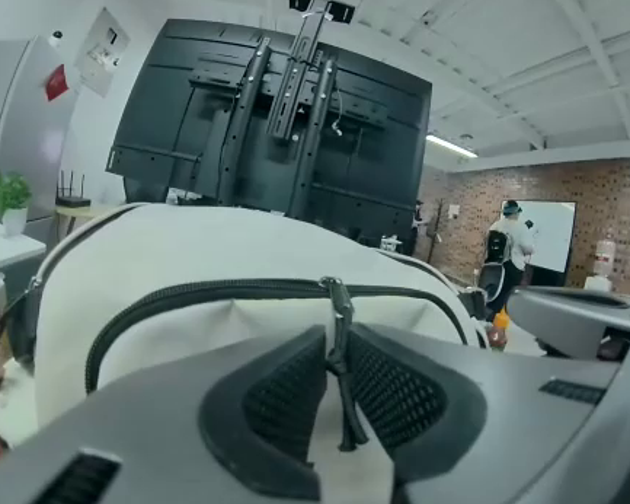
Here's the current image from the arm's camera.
sensor-to-spot at pixel (472, 144) distance	12 feet.
the spot at pixel (496, 201) distance to camera	11 feet.
distance camera to the spot at pixel (453, 235)	15 feet.
sensor-to-spot at pixel (326, 149) distance	2 feet.
the spot at pixel (502, 147) range from camera	11 feet.
the spot at pixel (445, 296) or the spot at pixel (207, 195) in front	The spot at pixel (445, 296).
